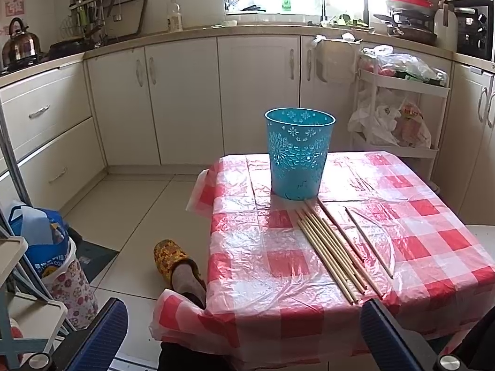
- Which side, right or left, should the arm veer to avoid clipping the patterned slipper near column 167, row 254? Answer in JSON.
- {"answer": "right"}
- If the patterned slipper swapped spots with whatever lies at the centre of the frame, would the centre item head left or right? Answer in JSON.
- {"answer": "left"}
